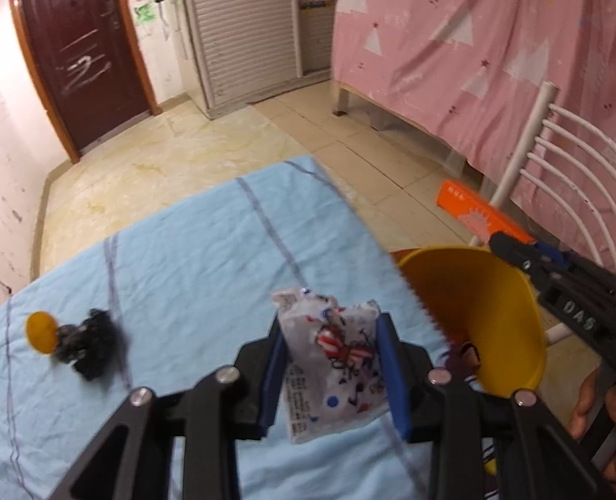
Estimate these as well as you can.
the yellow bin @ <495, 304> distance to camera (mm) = 386
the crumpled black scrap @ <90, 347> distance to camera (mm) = 179
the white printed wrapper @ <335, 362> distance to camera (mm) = 98
